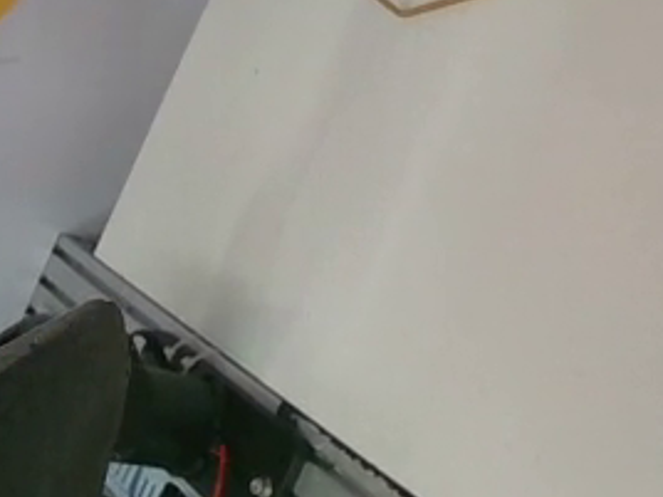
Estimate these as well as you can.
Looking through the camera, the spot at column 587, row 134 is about 0.511 m away.
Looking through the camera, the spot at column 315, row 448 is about 0.593 m away.
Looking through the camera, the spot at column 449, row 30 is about 0.613 m away.
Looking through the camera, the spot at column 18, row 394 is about 0.113 m away.
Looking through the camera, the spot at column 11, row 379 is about 0.113 m away.
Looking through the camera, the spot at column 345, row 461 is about 0.572 m away.
